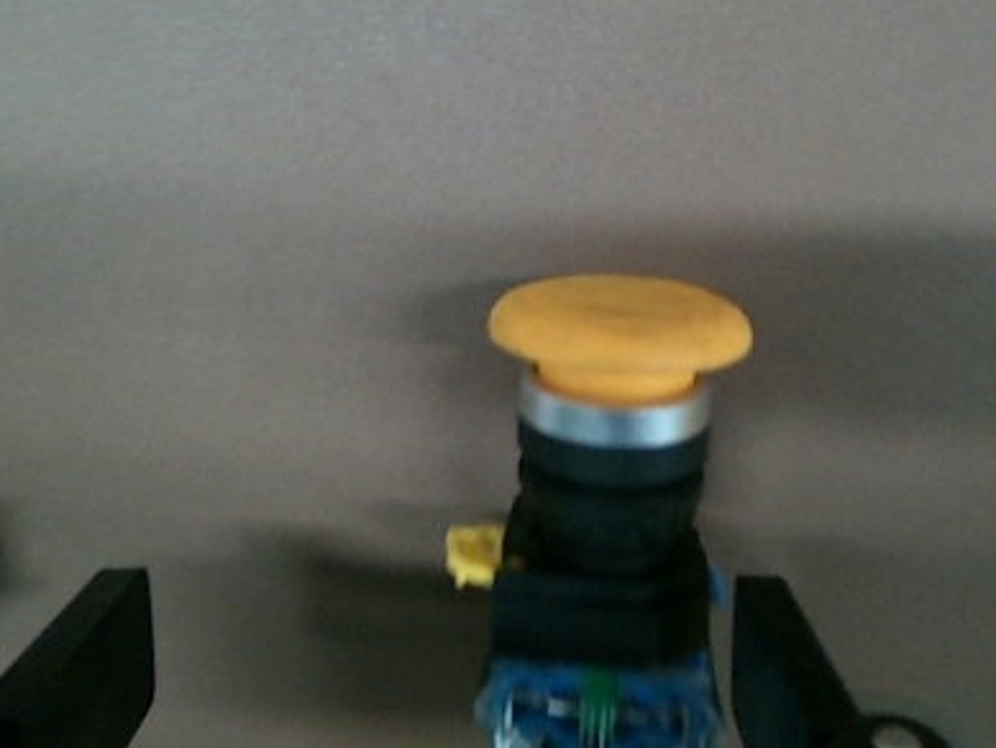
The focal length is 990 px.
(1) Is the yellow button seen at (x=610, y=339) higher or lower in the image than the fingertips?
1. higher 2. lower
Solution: 1. higher
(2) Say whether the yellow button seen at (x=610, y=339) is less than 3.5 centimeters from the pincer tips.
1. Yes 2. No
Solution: 2. No
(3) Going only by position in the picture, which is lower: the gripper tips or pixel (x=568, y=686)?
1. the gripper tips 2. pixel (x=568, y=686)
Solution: 2. pixel (x=568, y=686)
